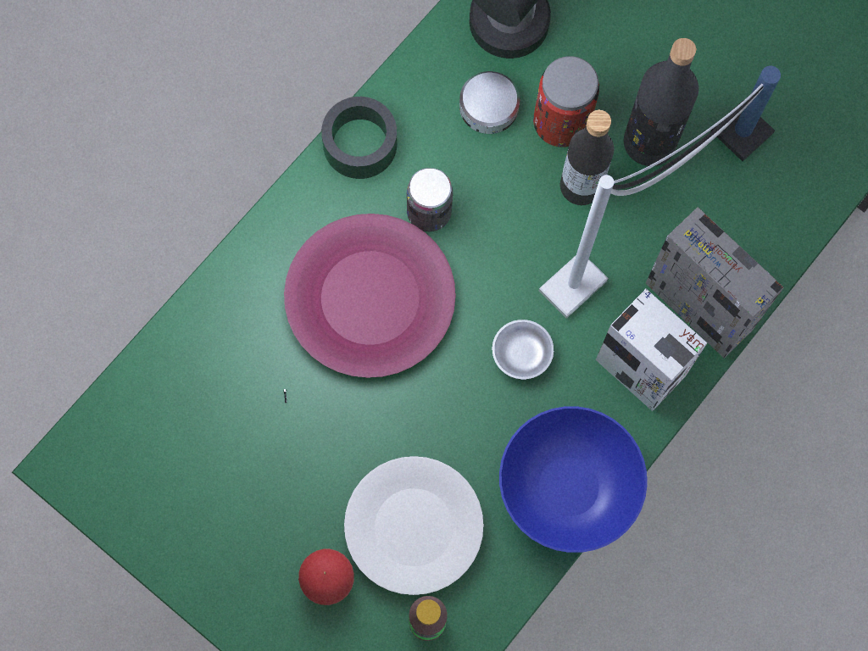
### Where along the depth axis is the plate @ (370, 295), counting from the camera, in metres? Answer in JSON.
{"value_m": 2.27}

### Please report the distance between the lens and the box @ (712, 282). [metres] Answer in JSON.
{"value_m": 2.08}

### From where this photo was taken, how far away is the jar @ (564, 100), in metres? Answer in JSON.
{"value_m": 2.20}

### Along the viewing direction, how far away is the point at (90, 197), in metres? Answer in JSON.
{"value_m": 3.31}

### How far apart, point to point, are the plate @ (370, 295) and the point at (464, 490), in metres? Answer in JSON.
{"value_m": 0.30}

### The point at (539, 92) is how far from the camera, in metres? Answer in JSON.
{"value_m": 2.23}

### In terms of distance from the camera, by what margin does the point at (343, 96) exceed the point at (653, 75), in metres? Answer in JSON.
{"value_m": 1.24}

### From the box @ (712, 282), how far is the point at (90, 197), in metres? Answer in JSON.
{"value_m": 1.63}

